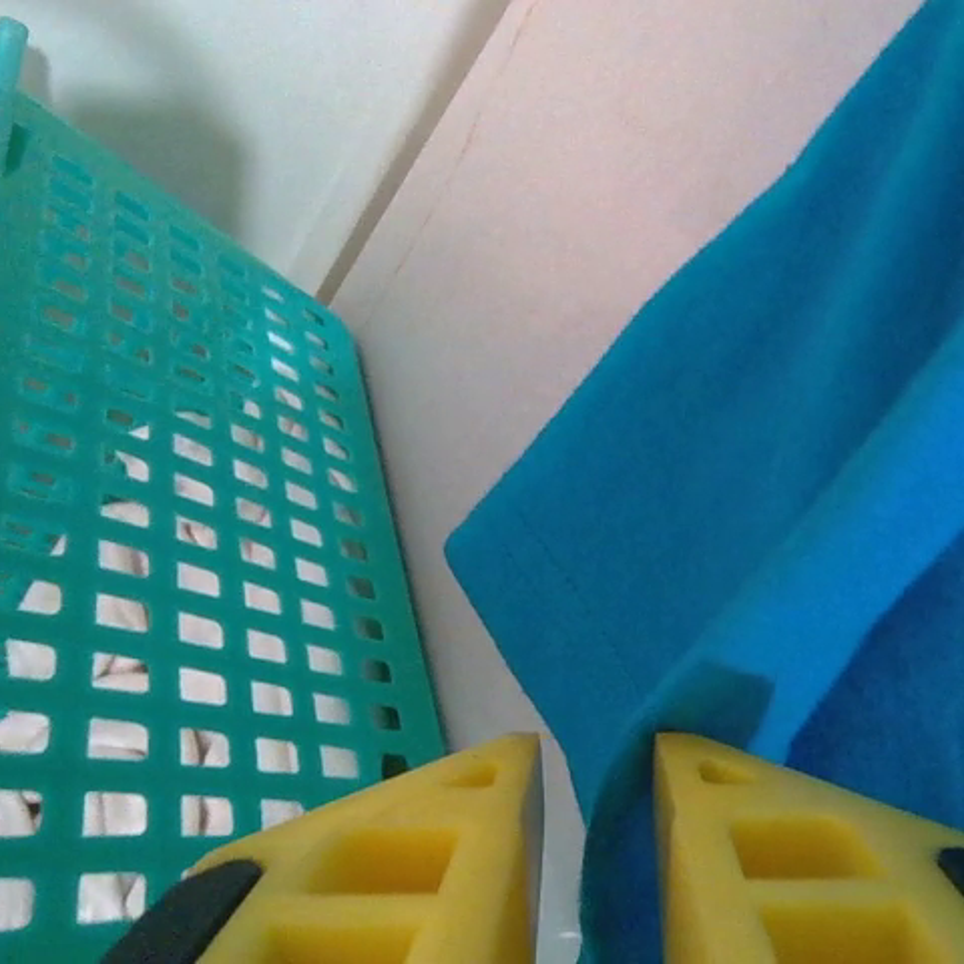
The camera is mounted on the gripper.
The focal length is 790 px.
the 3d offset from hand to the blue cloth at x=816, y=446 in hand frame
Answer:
Right by 29 mm; up by 31 mm; forward by 27 mm.
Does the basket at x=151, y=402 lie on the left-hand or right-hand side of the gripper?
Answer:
Left.
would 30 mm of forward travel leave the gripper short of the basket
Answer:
Yes.
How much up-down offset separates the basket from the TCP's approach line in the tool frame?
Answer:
Up by 20 mm.
